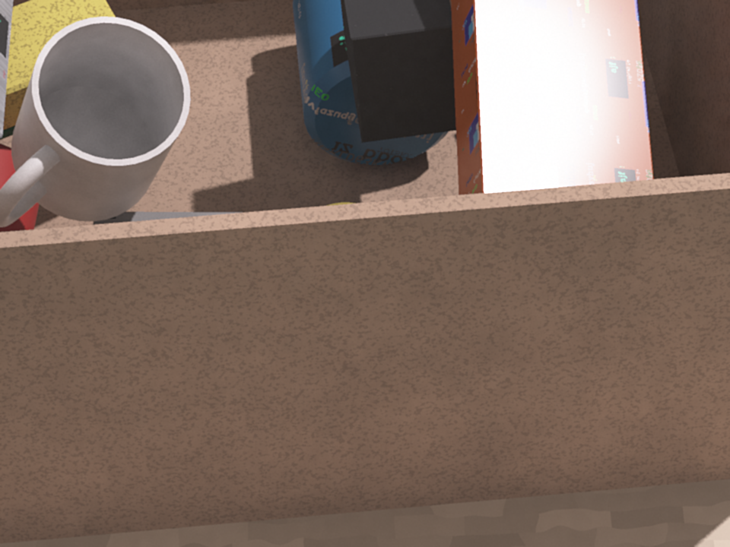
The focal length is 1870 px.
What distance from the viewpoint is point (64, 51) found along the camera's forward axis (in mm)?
893

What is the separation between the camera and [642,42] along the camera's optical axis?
1159 mm

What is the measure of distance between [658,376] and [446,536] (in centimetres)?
13.9

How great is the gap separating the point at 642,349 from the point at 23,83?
0.36 metres

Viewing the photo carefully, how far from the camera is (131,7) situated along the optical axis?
3.898ft

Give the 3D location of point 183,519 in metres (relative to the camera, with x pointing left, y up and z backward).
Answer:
(0.091, -0.123, -0.933)

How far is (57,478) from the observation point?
897 millimetres

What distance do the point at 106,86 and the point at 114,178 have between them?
9.1cm

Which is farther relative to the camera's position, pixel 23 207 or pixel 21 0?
pixel 21 0

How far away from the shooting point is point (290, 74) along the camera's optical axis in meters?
1.15

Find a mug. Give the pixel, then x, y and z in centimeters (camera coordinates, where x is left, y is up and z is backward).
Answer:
(99,114), at (13.5, 8.1, -95.2)

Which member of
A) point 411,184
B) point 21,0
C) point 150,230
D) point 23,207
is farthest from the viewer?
point 21,0

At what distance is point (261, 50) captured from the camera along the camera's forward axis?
1162 millimetres

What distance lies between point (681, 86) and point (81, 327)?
41.3cm

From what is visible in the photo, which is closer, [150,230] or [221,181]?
[150,230]

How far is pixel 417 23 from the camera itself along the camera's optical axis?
93.1 cm

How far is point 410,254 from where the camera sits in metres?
0.80

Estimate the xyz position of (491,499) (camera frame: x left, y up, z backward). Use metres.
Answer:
(-0.064, -0.115, -0.945)
